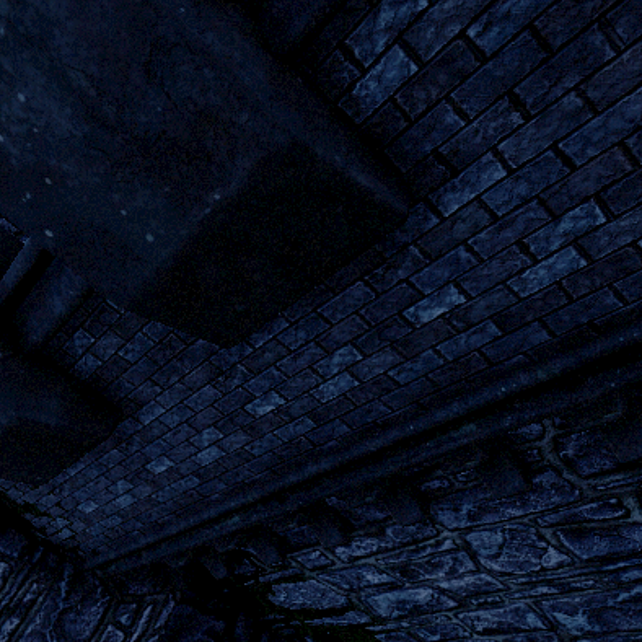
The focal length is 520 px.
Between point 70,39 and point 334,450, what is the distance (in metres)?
3.01

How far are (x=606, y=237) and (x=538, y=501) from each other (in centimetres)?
290

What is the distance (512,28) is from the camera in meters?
1.90

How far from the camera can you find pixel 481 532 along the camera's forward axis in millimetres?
4986

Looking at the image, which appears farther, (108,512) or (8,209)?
(108,512)

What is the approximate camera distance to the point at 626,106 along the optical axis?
6.50 ft

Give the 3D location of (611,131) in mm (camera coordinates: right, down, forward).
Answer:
(1159, -762, 2051)

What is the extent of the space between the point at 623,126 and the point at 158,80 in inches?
70.4

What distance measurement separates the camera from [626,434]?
3558 mm

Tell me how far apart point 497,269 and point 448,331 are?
0.48 m

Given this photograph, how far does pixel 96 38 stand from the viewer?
1.75 metres

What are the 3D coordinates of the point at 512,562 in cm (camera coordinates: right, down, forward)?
(184, 230, 520)

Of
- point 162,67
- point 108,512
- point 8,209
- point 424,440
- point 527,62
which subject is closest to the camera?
point 162,67

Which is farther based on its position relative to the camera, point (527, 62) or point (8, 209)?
point (8, 209)

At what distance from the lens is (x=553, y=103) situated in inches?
80.0

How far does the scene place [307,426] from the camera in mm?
3754

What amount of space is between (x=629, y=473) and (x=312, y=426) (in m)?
2.42

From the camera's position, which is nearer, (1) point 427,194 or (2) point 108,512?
(1) point 427,194

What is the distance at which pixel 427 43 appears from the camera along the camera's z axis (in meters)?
1.99

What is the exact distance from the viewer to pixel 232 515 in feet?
17.0

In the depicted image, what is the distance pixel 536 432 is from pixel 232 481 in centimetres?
247

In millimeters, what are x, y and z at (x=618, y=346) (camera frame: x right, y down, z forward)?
(1481, 117, 2635)

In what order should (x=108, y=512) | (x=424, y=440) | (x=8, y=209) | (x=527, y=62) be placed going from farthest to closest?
(x=108, y=512) → (x=424, y=440) → (x=8, y=209) → (x=527, y=62)
